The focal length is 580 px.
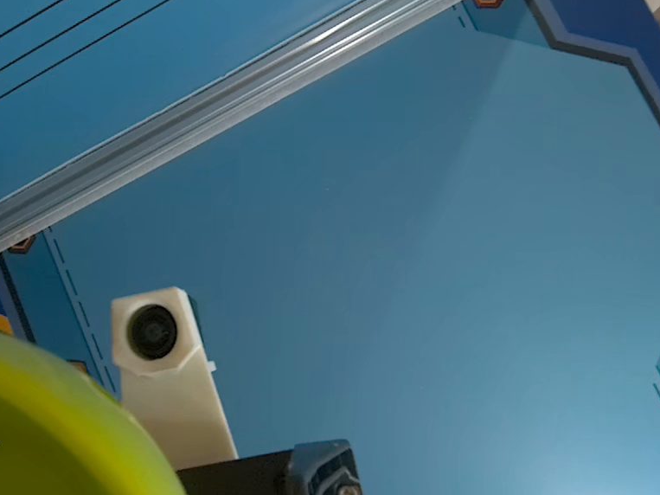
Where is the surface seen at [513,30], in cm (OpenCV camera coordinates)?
(21.1, -24.4, 79.3)

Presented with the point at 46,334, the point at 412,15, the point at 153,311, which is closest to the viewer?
the point at 153,311

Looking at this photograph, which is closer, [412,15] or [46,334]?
[46,334]

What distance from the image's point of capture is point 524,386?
2.381ft

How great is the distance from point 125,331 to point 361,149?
56.1cm

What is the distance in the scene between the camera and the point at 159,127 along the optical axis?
73.3 centimetres

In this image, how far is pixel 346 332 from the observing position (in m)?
0.729

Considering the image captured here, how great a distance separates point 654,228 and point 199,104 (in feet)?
1.820

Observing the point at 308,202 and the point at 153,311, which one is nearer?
the point at 153,311

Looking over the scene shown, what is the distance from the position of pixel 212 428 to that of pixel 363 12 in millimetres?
632

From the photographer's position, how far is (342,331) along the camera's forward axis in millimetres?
729

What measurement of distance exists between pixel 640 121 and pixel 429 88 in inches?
9.51

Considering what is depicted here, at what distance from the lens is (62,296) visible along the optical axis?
72.4 cm

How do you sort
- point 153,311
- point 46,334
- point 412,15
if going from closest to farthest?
1. point 153,311
2. point 46,334
3. point 412,15

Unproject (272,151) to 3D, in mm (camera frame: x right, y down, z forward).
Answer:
(-83, -114, 762)

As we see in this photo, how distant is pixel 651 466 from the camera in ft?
2.352

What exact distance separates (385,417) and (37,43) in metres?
0.536

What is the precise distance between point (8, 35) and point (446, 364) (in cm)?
57.1

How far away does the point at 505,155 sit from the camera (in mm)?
769

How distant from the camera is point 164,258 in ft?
2.416

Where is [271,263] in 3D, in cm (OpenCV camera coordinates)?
(-8.2, 2.0, 74.0)

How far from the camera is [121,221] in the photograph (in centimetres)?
74.2

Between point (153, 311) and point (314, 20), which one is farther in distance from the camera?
point (314, 20)
